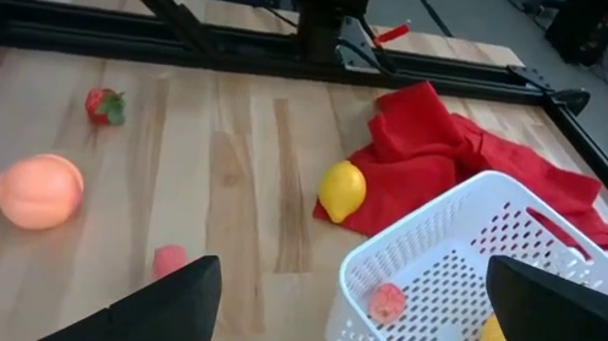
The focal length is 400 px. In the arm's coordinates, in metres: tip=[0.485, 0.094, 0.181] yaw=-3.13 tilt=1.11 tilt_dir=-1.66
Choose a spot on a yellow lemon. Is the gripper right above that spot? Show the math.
Yellow lemon: pixel (343, 187)
Going straight down, the gripper lands: below the picture
Gap right in the picture: about 0.031 m
Gap up in the picture: about 0.188 m
Picture right, in the arm's axes = (cos(yaw), sin(yaw)) = (cos(-3.13), sin(-3.13)) = (-1.000, -0.012)
Picture up, in the arm's axes = (-sin(yaw), cos(yaw)) = (0.012, -1.000)
Move = gap right * picture right + gap up * picture up = 0.031 * (-1.000, -0.012) + 0.188 * (0.012, -1.000) = (-0.029, -0.188) m
Target = tip + move = (0.485, 0.094) + (-0.029, -0.188) = (0.456, -0.094) m
Distance to move = sqrt((-0.029)^2 + (-0.188)^2) = 0.190 m
Lined up (within 0.02 m)? 0.190 >= 0.02, so no
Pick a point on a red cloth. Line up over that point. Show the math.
Red cloth: pixel (432, 149)
Going straight down, the gripper lands: below the picture
Gap right in the picture: about 0.128 m
Gap up in the picture: about 0.264 m
Picture right, in the arm's axes = (cos(yaw), sin(yaw)) = (cos(-3.13), sin(-3.13)) = (-1.000, -0.012)
Picture up, in the arm's axes = (-sin(yaw), cos(yaw)) = (0.012, -1.000)
Move = gap right * picture right + gap up * picture up = 0.128 * (-1.000, -0.012) + 0.264 * (0.012, -1.000) = (-0.125, -0.266) m
Target = tip + move = (0.485, 0.094) + (-0.125, -0.266) = (0.360, -0.172) m
Distance to move = sqrt((-0.125)^2 + (-0.266)^2) = 0.294 m
Lined up before the move (within 0.02 m)? 0.294 >= 0.02, so no
